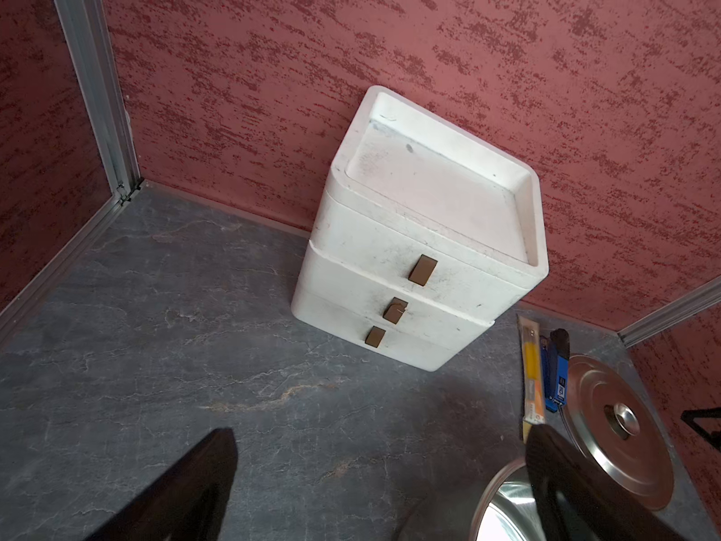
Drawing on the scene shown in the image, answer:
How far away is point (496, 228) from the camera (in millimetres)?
374

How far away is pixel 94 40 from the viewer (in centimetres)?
39.4

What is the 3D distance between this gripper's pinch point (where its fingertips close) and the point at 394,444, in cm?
37.4

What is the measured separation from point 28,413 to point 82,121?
351 millimetres

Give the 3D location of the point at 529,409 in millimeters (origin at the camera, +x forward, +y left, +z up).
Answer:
(516, -298, -228)

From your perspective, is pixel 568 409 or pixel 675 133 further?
pixel 568 409

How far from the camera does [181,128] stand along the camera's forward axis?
49.5 centimetres

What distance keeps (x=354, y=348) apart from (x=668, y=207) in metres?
0.604

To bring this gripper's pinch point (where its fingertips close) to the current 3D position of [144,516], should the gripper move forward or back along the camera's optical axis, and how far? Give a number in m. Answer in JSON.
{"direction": "back", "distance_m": 0.029}

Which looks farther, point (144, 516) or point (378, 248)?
point (378, 248)

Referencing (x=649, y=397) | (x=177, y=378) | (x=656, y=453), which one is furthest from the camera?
(x=649, y=397)

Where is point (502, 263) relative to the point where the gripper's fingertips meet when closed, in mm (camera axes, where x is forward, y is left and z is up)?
(226, -149, 56)

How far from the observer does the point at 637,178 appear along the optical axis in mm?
473

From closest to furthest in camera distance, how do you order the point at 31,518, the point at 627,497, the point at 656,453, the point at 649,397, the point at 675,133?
the point at 627,497, the point at 31,518, the point at 675,133, the point at 656,453, the point at 649,397

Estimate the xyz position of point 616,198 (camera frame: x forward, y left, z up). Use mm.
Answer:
(502, -451, 118)

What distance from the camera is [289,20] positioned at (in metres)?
0.375

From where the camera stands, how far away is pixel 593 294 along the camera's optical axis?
68.8 centimetres

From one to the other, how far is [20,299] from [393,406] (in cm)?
49.1

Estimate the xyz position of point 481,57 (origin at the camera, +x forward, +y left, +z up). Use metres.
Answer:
(0.376, -0.156, 0.256)

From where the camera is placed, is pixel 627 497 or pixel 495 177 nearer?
pixel 627 497

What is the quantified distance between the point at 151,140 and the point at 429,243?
0.485 meters

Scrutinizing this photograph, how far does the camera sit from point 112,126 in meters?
0.470

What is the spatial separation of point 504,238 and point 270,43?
0.377m

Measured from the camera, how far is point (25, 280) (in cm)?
42.7

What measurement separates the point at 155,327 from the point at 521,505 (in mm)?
540

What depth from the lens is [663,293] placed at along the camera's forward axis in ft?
2.200

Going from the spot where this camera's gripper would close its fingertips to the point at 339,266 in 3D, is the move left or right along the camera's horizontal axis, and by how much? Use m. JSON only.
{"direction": "left", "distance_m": 0.031}
